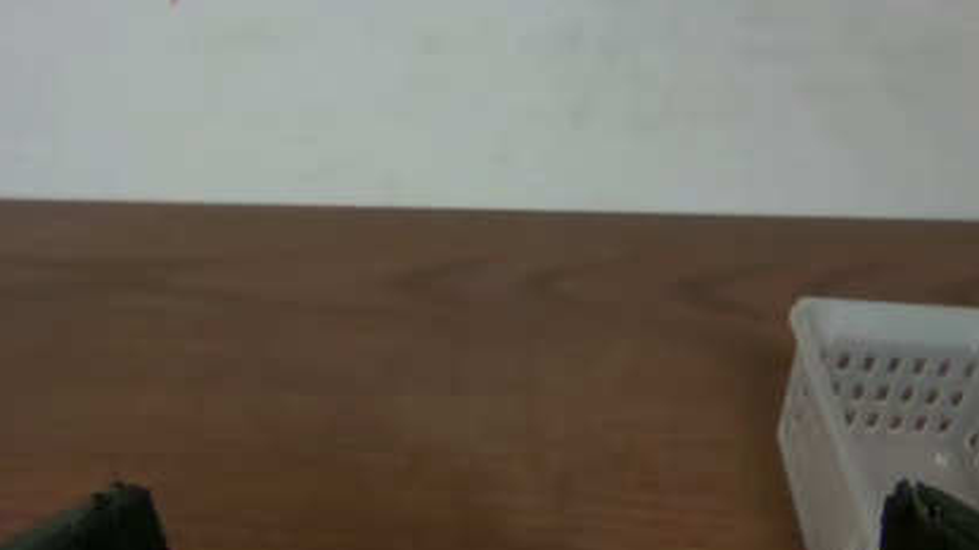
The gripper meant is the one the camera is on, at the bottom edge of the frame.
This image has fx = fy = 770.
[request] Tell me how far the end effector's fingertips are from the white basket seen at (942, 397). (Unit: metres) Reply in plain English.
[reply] The gap from the gripper tips to the white basket is around 0.404m.
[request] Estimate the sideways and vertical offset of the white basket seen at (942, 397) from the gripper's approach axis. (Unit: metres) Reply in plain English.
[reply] In the gripper's own frame, pointing the fingers straight at the white basket seen at (942, 397) calls for a shift of 0.236m to the right and 0.183m down.
